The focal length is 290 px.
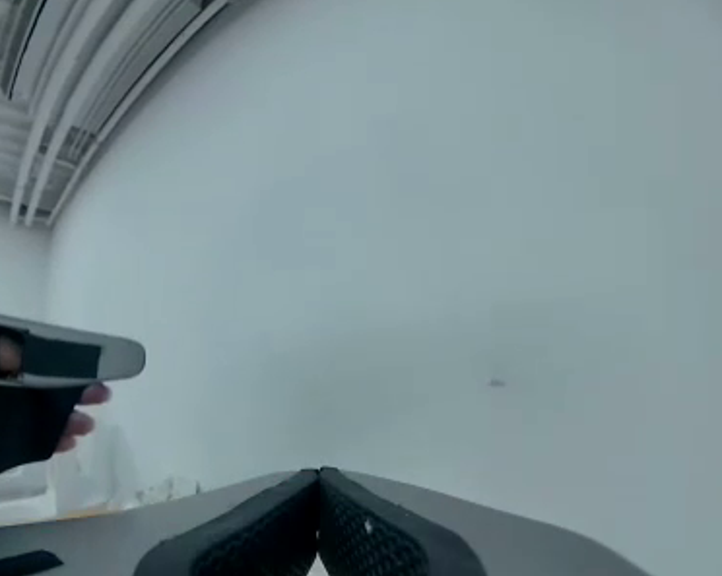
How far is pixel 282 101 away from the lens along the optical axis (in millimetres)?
612

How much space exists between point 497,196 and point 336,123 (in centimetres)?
32.4

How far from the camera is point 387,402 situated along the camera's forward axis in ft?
1.37

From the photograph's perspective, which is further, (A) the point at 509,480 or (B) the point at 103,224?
(B) the point at 103,224

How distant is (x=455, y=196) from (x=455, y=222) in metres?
0.04

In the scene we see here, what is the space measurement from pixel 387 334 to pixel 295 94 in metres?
0.56

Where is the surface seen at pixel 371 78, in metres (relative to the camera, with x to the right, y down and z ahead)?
(0.030, -0.392, 0.506)

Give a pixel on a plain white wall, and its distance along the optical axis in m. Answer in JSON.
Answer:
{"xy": [557, 225], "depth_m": 0.347}

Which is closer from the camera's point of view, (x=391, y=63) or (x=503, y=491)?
(x=503, y=491)

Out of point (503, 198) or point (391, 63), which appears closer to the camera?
point (503, 198)

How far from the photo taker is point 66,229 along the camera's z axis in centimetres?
154.8

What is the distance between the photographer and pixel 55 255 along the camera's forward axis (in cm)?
168.8

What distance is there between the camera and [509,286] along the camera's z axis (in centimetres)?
36.6

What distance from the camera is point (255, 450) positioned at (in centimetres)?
52.1

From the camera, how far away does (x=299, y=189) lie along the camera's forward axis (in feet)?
1.80

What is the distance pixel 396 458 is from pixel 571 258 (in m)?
0.36

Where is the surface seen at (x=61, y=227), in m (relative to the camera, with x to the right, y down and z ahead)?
(-2.455, -0.609, 1.712)

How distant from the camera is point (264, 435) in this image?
0.51m
